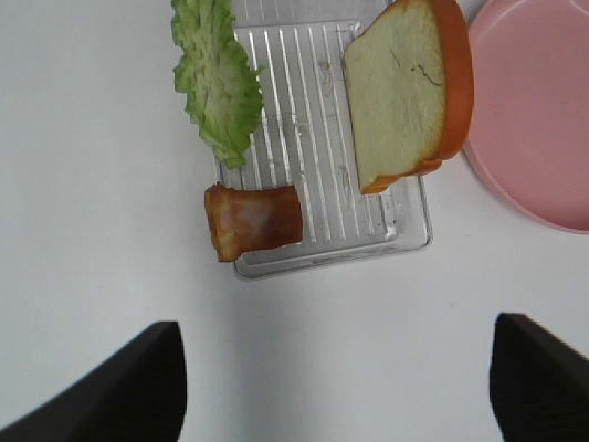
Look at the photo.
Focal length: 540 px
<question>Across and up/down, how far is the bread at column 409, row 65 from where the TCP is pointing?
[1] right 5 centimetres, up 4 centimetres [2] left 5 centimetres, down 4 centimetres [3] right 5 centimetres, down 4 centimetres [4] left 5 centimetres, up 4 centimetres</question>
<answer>1</answer>
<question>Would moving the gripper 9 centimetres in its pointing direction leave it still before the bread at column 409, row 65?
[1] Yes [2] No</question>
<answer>1</answer>
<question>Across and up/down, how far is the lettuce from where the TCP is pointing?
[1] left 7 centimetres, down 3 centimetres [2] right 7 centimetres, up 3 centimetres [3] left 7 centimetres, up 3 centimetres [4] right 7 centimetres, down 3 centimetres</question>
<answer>3</answer>
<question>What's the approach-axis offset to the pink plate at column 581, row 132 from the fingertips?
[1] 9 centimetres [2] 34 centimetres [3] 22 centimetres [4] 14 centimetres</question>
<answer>2</answer>
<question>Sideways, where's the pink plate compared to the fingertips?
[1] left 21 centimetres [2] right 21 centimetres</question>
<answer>2</answer>
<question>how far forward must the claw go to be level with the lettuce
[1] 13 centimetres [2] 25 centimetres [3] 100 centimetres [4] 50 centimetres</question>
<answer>2</answer>
